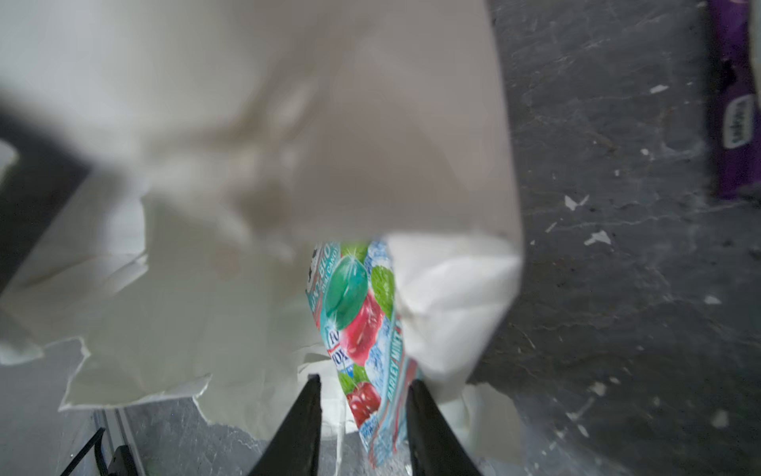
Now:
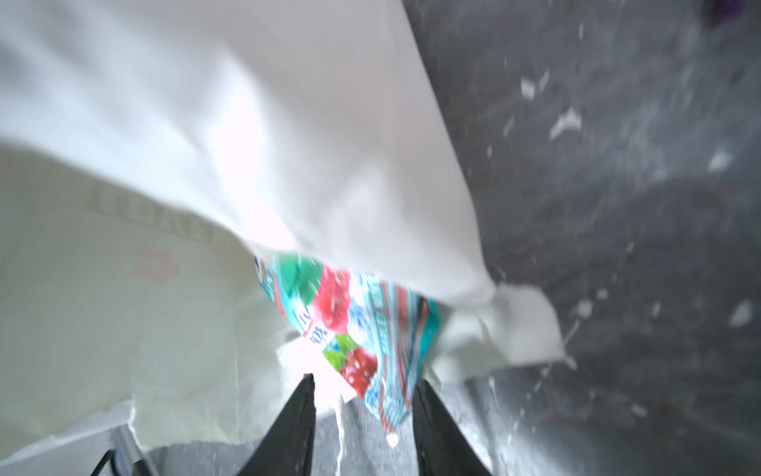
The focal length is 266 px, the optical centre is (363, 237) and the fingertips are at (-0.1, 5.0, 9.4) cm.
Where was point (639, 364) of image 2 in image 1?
[639, 444]
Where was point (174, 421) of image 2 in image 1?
[218, 404]
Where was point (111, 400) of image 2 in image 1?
[184, 376]
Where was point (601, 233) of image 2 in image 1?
[618, 331]
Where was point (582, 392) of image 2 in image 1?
[590, 457]
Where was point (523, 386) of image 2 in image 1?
[539, 443]
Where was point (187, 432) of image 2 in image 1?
[226, 418]
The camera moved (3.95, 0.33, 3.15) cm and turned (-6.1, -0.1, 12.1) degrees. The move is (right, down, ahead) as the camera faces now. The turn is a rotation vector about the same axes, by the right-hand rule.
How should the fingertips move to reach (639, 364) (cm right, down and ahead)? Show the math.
Match in image 1: (639, 444)
Lens distortion: small, but non-square pixels can throw off triangulation
Depth ~ 9.2 cm
Right of the camera ~ 9.5 cm
Down from the camera ~ 4.1 cm
Offset = (right, down, depth) - fingertips = (9.5, 4.1, 9.2) - (-0.1, 5.0, 9.4) = (9.6, -0.9, -0.2) cm
If I closed now, would that point be between the fingertips? no
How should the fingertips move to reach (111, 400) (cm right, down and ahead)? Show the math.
Match in image 1: (184, 376)
Lens distortion: small
Without the rotation = (184, 376) rotated by (6.1, 0.1, -12.1) degrees = (223, 374)
Parallax in x = 223 - 111 = 112 px
Pixels from centre = 223 - 363 = -140 px
Depth = (focal length * move right - pixels from centre * move ahead) / parallax = (266 * 3.95 - (-140) * 3.15) / 112 = (1050.7 - (-441)) / 112 = 1491.7 / 112 = 13.3 cm
Right of the camera ~ -12.6 cm
Down from the camera ~ 7.6 cm
Offset = (right, down, depth) - fingertips = (-12.6, 7.6, 13.3) - (-0.1, 5.0, 9.4) = (-12.5, 2.6, 3.9) cm
If I closed now, would that point be between the fingertips? no
